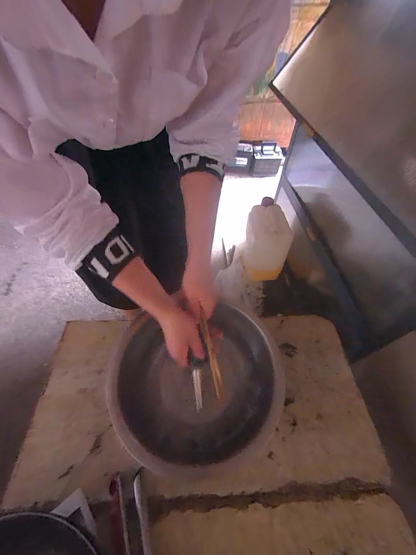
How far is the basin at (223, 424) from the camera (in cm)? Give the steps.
Endpoints: (106, 389), (285, 389)
True span: about 36.1 cm
Span in pixels = 285 - 106 = 179 px
Focal length: about 230 px
Distance = focal length * true span / span in pixels = 230 * 36.1 / 179 = 46.4 cm
